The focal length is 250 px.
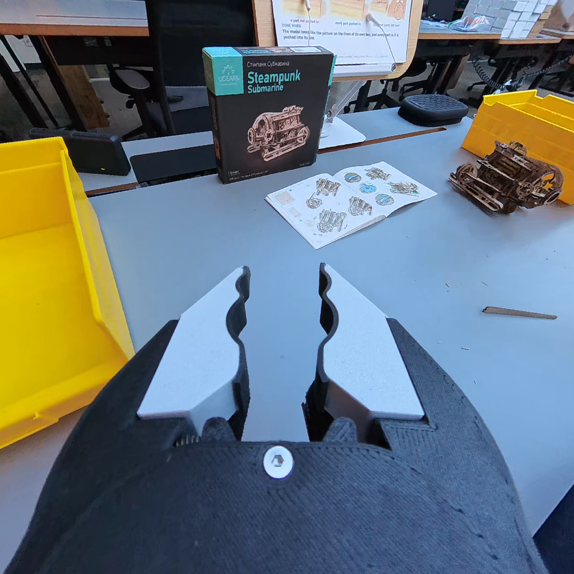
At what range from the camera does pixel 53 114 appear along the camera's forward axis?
220.4 centimetres

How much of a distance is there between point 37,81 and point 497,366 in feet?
14.397

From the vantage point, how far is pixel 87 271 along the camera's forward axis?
0.581ft

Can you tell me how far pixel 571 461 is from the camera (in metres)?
0.222

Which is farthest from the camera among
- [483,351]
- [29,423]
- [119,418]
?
[483,351]

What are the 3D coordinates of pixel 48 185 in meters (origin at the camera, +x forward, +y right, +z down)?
(0.307, -0.296, -0.125)

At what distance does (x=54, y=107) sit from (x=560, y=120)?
3.492 m

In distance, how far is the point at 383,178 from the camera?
49.8cm

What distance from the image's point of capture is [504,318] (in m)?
0.314

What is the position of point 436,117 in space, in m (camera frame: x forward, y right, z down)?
(0.672, 0.402, -0.455)

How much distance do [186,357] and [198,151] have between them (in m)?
0.537

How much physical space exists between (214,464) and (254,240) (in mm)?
330

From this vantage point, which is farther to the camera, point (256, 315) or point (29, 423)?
point (256, 315)

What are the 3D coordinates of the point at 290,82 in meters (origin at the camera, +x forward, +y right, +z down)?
(0.370, 0.005, -0.302)

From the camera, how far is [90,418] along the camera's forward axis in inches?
2.42

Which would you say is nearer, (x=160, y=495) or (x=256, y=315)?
(x=160, y=495)

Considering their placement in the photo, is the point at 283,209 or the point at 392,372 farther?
the point at 283,209

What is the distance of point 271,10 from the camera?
0.374 meters

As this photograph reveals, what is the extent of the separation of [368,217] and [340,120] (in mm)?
416

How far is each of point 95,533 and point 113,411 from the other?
2.7 cm

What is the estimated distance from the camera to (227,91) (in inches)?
13.30

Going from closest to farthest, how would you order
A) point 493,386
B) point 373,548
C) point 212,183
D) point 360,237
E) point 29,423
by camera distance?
point 373,548 → point 29,423 → point 493,386 → point 360,237 → point 212,183

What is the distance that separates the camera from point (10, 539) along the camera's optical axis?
165 millimetres
